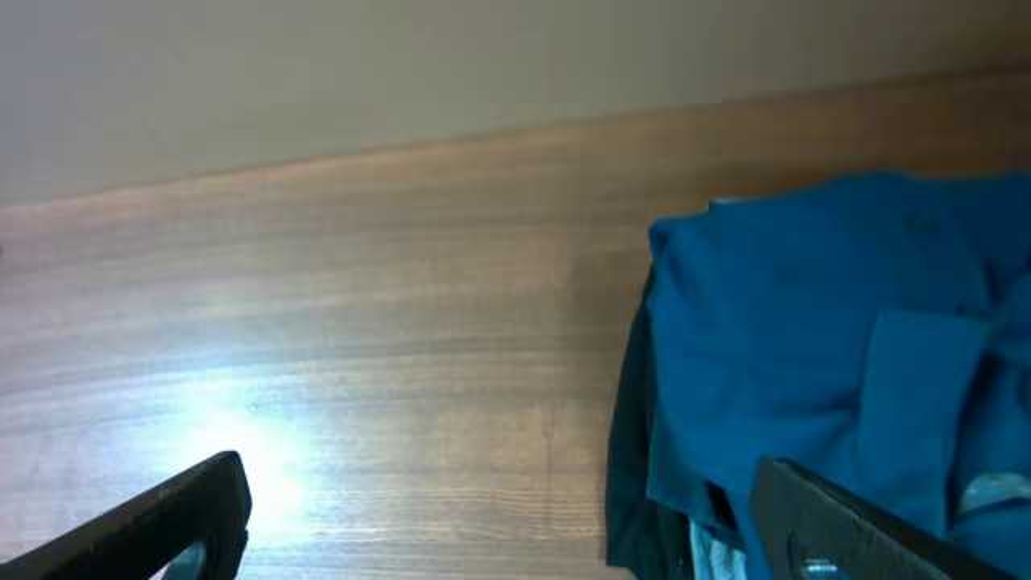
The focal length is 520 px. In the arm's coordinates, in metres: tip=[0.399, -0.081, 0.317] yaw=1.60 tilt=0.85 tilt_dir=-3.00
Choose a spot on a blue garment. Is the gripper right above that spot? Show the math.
Blue garment: pixel (840, 300)
Going straight down, the gripper lands at: (565, 509)
Gap right in the picture ~ 0.167 m
Gap up in the picture ~ 0.111 m
Picture right, in the arm's axes = (cos(yaw), sin(yaw)) = (cos(1.60), sin(1.60)) = (-0.029, 1.000)
Picture up, in the arm's axes = (-sin(yaw), cos(yaw)) = (-1.000, -0.029)
Move = gap right * picture right + gap up * picture up = 0.167 * (-0.029, 1.000) + 0.111 * (-1.000, -0.029) = (-0.116, 0.164) m
New position = tip + move = (0.399, -0.081) + (-0.116, 0.164) = (0.283, 0.083) m
Length of the move = sqrt((-0.116)**2 + 0.164**2) = 0.201 m
Lined up (within 0.02 m)? 0.201 >= 0.02, so no
